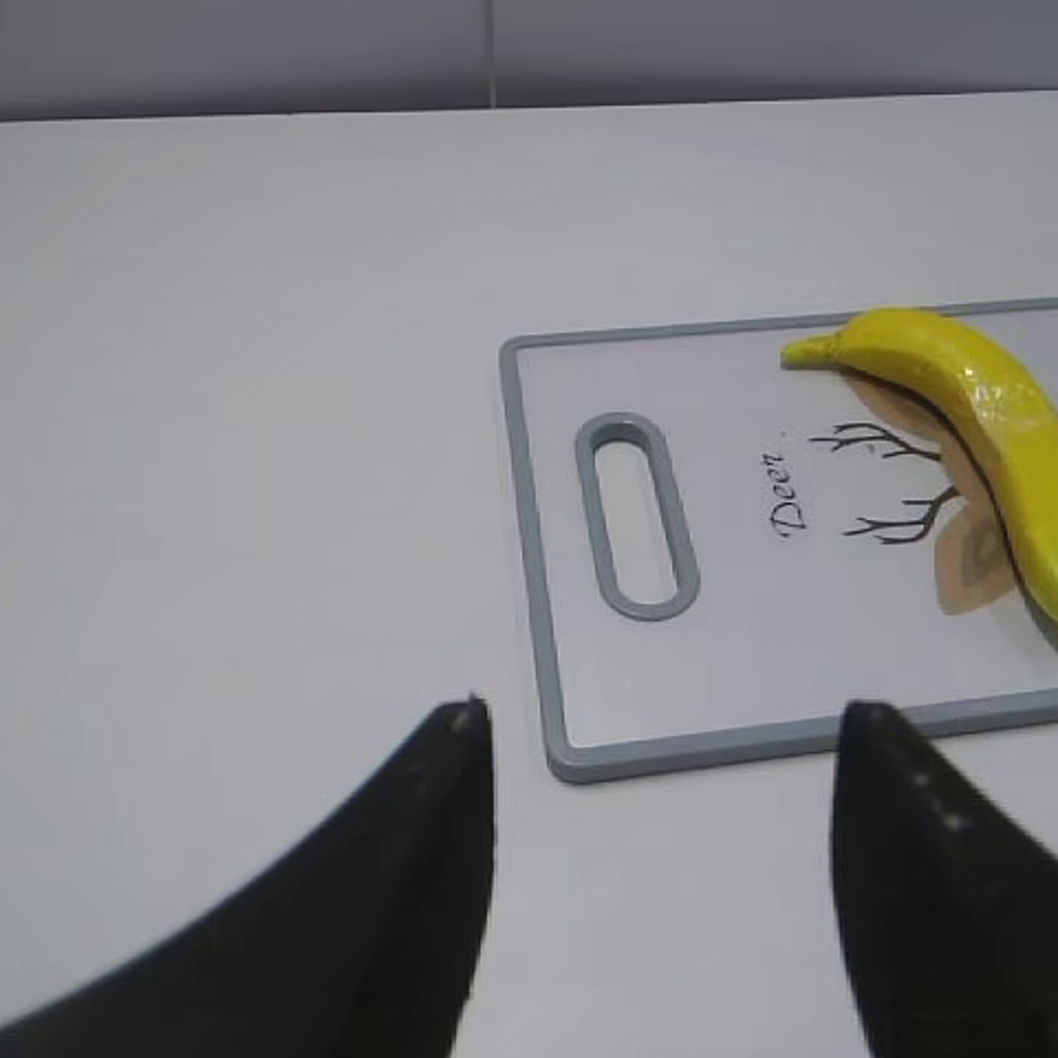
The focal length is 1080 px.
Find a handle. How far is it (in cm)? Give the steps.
Pixel: (609, 428)
Opposite edges: (587, 527), (682, 506)
Size in pixels = sqrt((682 - 587)^2 + (527 - 506)^2) = 97 px
True size ≈ 4.0 cm
Depth = focal length * true size / size in pixels = 1080 * 4.0 / 97 = 44.5 cm
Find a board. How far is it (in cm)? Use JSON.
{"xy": [825, 527], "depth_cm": 44.2}
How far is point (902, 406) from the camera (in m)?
0.490
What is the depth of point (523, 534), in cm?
43.5
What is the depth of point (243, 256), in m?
0.553
